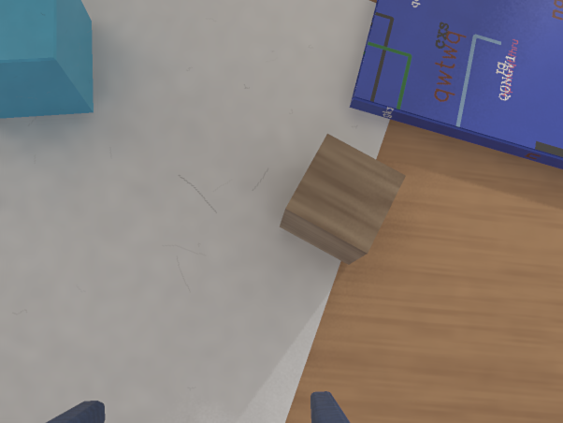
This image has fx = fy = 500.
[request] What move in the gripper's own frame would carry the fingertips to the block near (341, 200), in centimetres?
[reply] Right by 3.9 cm, up by 5.1 cm, forward by 5.6 cm.
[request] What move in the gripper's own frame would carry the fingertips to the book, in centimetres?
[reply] Right by 11.3 cm, up by 11.3 cm, forward by 10.8 cm.
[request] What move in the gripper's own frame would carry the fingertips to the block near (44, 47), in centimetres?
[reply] Left by 6.5 cm, up by 10.5 cm, forward by 4.9 cm.
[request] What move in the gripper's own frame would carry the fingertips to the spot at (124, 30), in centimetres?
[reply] Left by 5.6 cm, up by 12.7 cm, forward by 10.4 cm.
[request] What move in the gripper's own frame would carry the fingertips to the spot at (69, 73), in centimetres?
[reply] Left by 6.2 cm, up by 9.9 cm, forward by 6.2 cm.
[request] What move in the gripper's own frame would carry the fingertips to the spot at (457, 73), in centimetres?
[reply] Right by 9.7 cm, up by 10.8 cm, forward by 10.5 cm.
